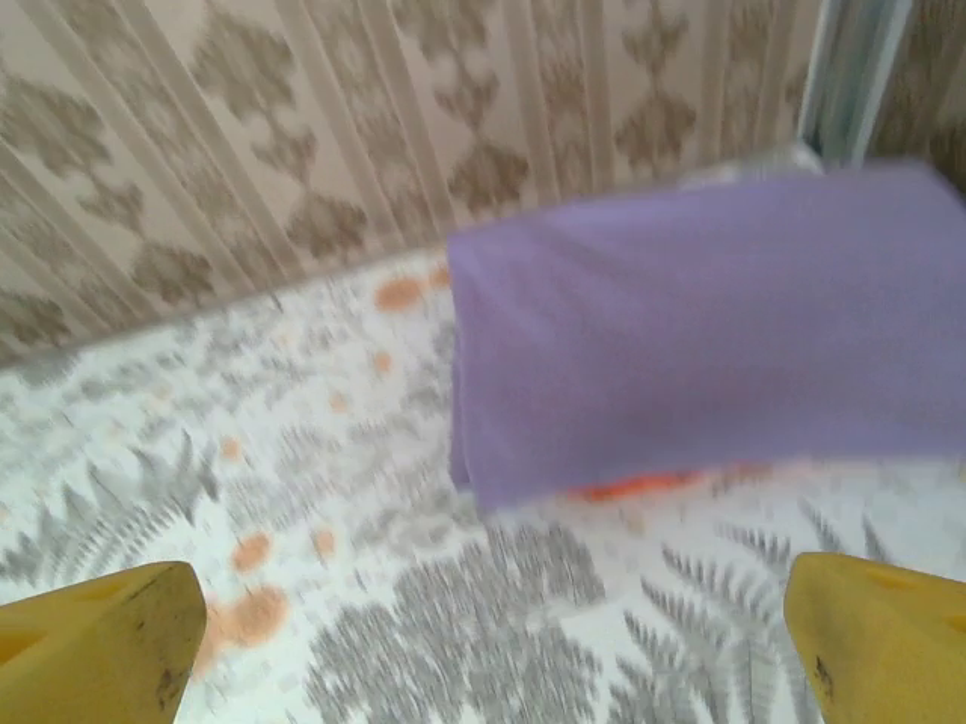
Say whether the purple cloth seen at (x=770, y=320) is left of the gripper.
No.
